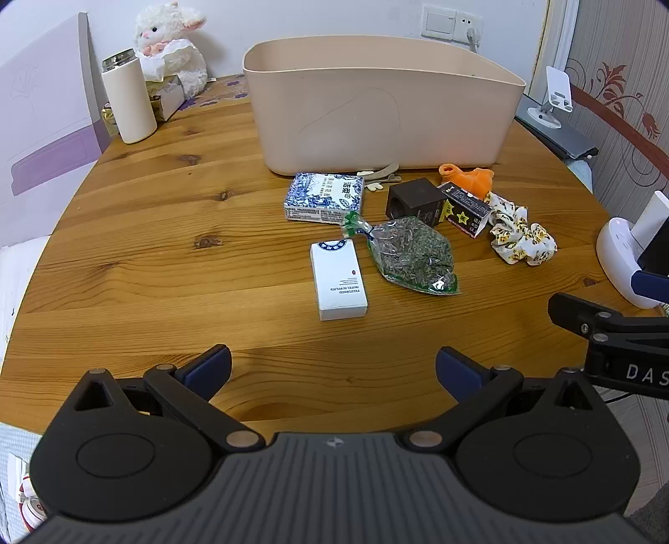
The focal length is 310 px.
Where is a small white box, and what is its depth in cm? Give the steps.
Location: (340, 289)
Edges: (315, 283), (360, 276)
Size in the image = √((360 − 315)² + (283 − 276)²) = 46 px
Real size ≈ 3.2 cm
Distance from the camera = focal length × real size ÷ size in the image = 310 × 3.2 ÷ 46 = 21.6 cm
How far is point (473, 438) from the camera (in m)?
0.056
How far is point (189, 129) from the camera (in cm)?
41.0
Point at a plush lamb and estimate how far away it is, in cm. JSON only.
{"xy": [163, 52], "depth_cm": 41.0}
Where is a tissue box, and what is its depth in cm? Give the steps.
Location: (317, 197)
Edges: (287, 194), (361, 201)
Size in the image = √((361 − 287)² + (201 − 194)²) = 74 px
Real size ≈ 6.4 cm
Distance from the camera = focal length × real size ÷ size in the image = 310 × 6.4 ÷ 74 = 26.8 cm
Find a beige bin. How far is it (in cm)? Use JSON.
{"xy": [335, 103], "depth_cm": 24.2}
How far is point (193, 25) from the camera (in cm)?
41.7
